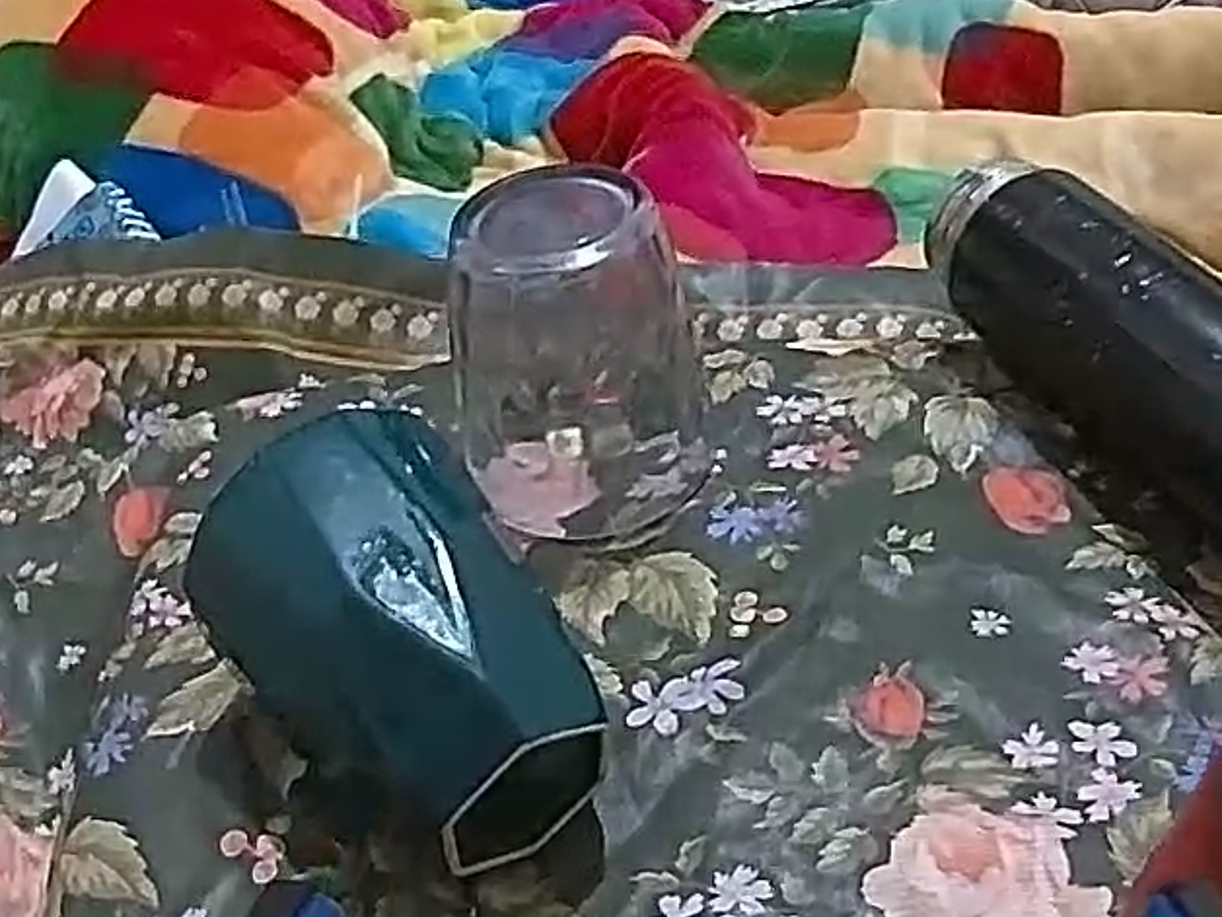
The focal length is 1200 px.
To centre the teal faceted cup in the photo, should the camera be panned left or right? left
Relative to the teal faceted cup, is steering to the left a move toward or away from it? toward
